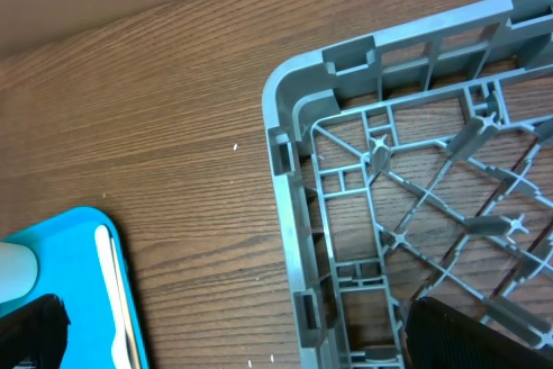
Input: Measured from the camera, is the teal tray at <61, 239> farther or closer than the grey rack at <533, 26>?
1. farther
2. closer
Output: 1
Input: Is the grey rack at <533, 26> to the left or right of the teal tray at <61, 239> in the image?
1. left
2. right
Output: 2
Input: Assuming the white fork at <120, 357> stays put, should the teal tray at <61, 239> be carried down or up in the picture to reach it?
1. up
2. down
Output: 2
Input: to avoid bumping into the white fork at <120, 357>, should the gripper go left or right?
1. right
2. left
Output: 1
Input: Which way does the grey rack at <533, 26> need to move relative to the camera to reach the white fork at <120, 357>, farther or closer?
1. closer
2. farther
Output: 2
